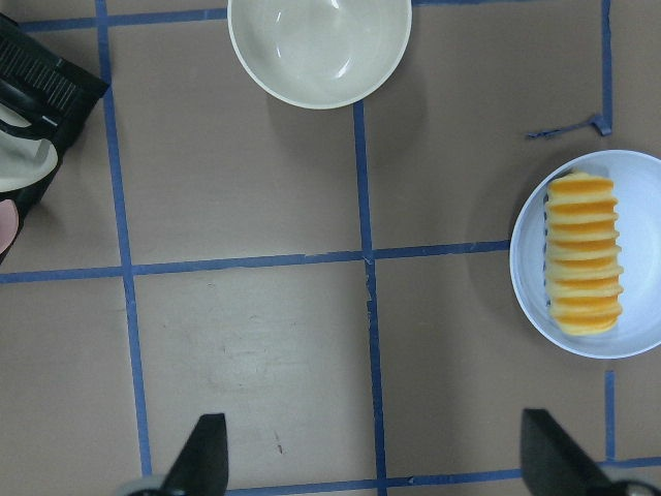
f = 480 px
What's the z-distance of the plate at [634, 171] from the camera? The depth is 18in.
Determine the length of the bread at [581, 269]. Looks like 6in.
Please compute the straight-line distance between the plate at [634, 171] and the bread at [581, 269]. About 4in, straight-line.
